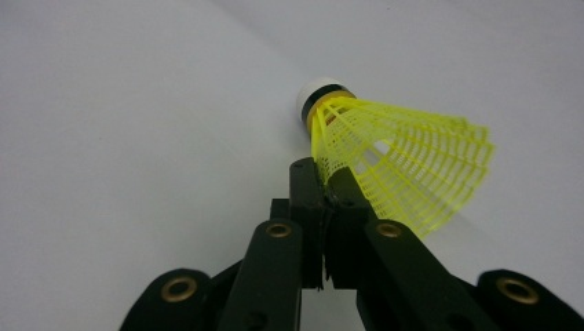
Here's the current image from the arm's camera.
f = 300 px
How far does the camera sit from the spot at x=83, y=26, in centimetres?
The spot at x=83, y=26 appears at a camera distance of 16.6 centimetres.
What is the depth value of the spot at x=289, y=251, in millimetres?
The range from the camera to the spot at x=289, y=251 is 64 millimetres.
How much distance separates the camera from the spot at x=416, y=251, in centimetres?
From the lens, the spot at x=416, y=251 is about 6.4 centimetres away.
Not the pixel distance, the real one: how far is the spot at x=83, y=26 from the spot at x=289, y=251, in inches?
The distance from the spot at x=83, y=26 to the spot at x=289, y=251 is 7.2 inches.
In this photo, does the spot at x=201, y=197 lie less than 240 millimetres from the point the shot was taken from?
Yes.
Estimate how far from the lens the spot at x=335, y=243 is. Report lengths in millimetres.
From where the picture was taken, the spot at x=335, y=243 is about 78 millimetres away.
